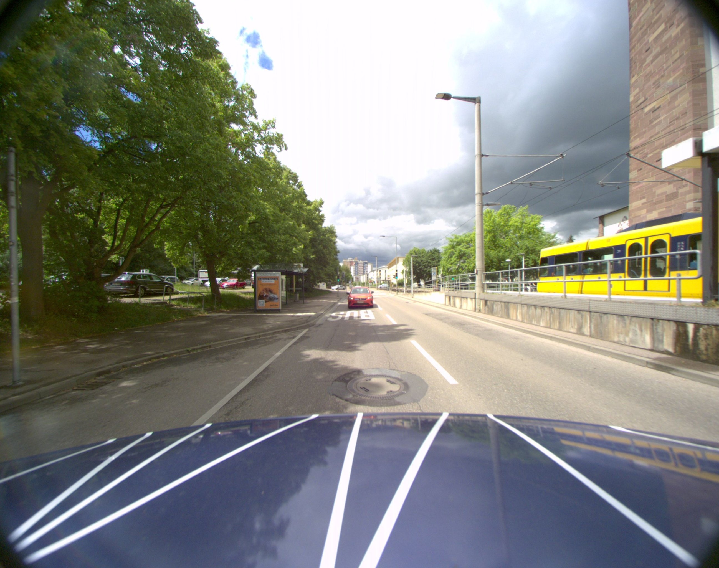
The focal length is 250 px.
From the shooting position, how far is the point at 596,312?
5.57 metres

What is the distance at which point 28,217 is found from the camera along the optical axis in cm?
692

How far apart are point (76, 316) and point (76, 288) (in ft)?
6.16

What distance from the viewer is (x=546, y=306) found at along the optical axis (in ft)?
23.2

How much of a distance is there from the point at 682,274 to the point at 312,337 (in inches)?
488

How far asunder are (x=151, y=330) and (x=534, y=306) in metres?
12.9

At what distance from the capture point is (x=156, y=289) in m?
18.2

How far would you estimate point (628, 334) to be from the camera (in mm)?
4909

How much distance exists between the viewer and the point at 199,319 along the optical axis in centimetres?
1186

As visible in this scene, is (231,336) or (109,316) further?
(109,316)

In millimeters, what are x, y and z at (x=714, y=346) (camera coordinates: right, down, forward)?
(5214, 875, 3720)

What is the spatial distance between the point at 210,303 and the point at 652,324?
61.0ft

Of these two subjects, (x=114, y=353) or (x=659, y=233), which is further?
(x=659, y=233)

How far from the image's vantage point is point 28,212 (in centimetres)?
696

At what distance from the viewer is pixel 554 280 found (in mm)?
13891

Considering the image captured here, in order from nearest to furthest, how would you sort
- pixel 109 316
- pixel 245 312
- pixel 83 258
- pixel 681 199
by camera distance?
pixel 83 258 < pixel 109 316 < pixel 245 312 < pixel 681 199

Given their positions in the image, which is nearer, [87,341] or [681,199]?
[87,341]

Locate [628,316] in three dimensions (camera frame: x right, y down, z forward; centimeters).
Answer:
(520, 57, 490)

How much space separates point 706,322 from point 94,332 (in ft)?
46.9

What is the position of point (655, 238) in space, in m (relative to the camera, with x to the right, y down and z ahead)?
(10.68, -1.77, 9.15)

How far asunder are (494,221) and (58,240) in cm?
4008

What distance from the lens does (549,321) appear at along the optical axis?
701cm

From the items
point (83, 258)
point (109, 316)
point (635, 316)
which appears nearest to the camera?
point (635, 316)
